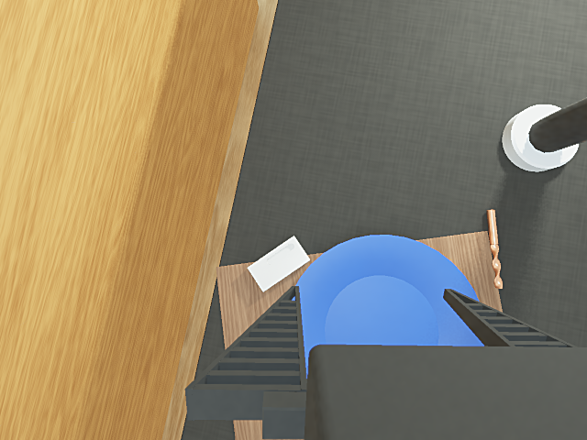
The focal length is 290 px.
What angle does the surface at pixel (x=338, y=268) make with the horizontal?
11 degrees
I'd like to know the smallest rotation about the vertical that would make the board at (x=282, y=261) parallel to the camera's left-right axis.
34 degrees
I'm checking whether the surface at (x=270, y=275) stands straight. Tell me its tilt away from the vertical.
90 degrees
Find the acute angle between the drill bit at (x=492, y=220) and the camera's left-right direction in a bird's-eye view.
87 degrees
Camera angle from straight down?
5 degrees
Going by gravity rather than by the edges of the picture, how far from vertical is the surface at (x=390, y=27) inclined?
90 degrees
